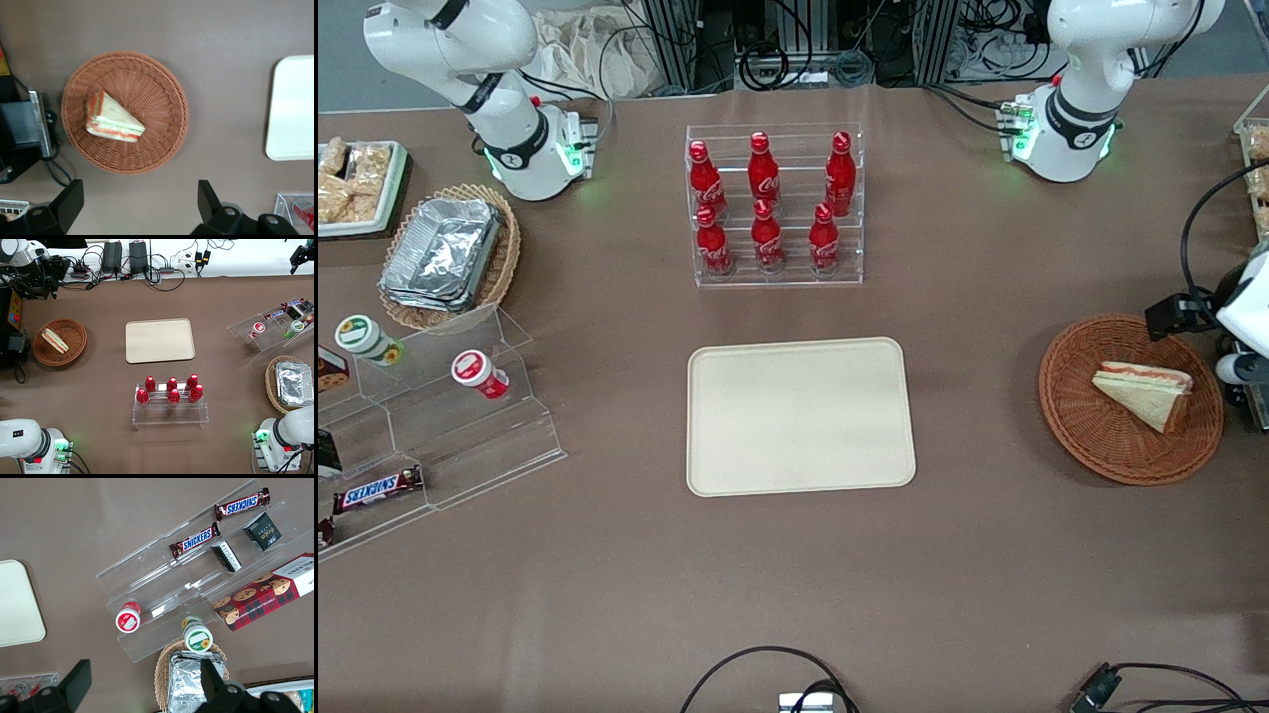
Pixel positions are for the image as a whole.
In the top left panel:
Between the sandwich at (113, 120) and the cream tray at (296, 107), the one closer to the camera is the sandwich.
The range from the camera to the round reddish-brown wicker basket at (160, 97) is 47.6 cm.
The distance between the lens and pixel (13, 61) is 47.0 cm.
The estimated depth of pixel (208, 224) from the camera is 9.0 cm.
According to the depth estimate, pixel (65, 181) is 55.6 cm from the camera.
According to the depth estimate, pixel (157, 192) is 55.9 cm from the camera.
